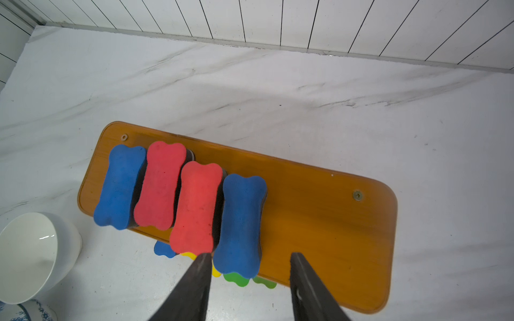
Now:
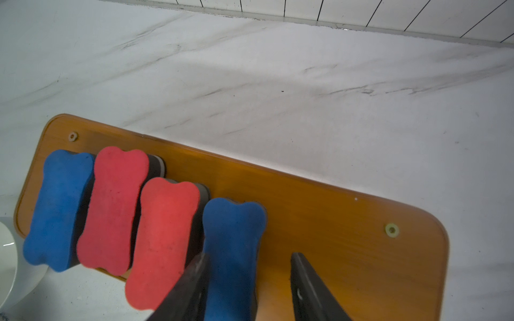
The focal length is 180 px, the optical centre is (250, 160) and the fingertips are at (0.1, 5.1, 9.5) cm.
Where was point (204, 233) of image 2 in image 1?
[224, 197]
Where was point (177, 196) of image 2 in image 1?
[206, 173]
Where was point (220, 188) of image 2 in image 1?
[234, 170]
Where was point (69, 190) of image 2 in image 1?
[128, 172]
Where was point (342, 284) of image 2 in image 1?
[323, 235]
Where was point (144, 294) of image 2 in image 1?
[184, 241]
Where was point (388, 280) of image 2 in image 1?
[356, 231]
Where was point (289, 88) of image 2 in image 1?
[285, 102]
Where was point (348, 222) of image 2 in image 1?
[327, 191]
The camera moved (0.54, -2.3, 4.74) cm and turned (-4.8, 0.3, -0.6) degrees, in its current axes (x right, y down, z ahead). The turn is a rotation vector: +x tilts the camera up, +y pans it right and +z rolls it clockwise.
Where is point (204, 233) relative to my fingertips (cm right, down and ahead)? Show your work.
In image 1: (224, 197)
Lens distortion: small
Without the rotation = (224, 197) rotated by (4.8, -0.3, 0.6) degrees = (223, 181)
Disparity in y = 181 - 233 = -52 px
Pixels from centre = 181 - 160 = 21 px
Depth = (focal length × move down - pixels from centre × move ahead) / disparity = (180 × (-2.3) - 21 × 4.74) / (-52) = (-414 - 99.54) / (-52) = -513.54 / (-52) = 9.9 cm
Right of the camera ≈ -2.5 cm
Down from the camera ≈ 3.7 cm
From the fingertips = (right, down, depth) - fingertips = (-2.5, 3.7, 9.9) - (0.1, 5.1, 9.5) = (-2.6, -1.4, 0.4) cm
Between the fingers? maybe
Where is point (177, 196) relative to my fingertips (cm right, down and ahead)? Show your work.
In image 1: (206, 173)
Lens distortion: small
Without the rotation = (206, 173) rotated by (4.8, -0.3, 0.6) degrees = (205, 157)
Disparity in y = 157 - 196 = -39 px
Pixels from centre = 157 - 160 = -3 px
Depth = (focal length × move down - pixels from centre × move ahead) / disparity = (180 × (-2.3) - (-3) × 4.74) / (-39) = (-414 - (-14.22)) / (-39) = -399.78 / (-39) = 10.3 cm
Right of the camera ≈ -4.2 cm
Down from the camera ≈ 1.9 cm
From the fingertips = (right, down, depth) - fingertips = (-4.2, 1.9, 10.3) - (0.1, 5.1, 9.5) = (-4.3, -3.2, 0.8) cm
Between the fingers? no
